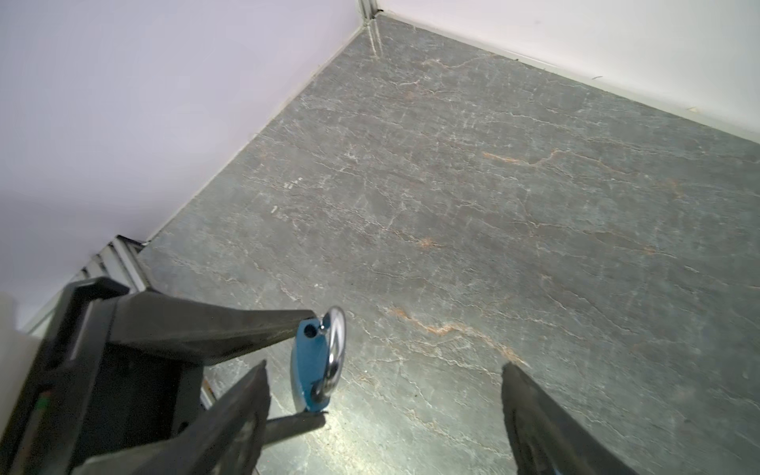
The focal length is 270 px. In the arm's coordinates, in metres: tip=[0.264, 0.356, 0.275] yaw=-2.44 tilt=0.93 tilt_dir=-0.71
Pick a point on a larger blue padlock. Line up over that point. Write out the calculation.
Larger blue padlock: pixel (318, 355)
Going straight down, the gripper lands at: (426, 369)
Error right in the picture ≈ -0.036 m
Error up in the picture ≈ 0.008 m
Picture right, in the arm's axes = (cos(yaw), sin(yaw)) = (cos(-2.44), sin(-2.44)) = (-0.764, -0.645)
Picture up, in the arm's axes = (-sin(yaw), cos(yaw)) = (0.645, -0.764)
Move = error right · picture right + error up · picture up = -0.036 · (-0.764, -0.645) + 0.008 · (0.645, -0.764) = (0.033, 0.017) m
Target = tip + move = (0.264, 0.356) + (0.033, 0.017) = (0.297, 0.373) m
Length of the move = √(0.033² + 0.017²) = 0.037 m
Lined up before the move (within 0.02 m)? 0.037 ≥ 0.02, so no
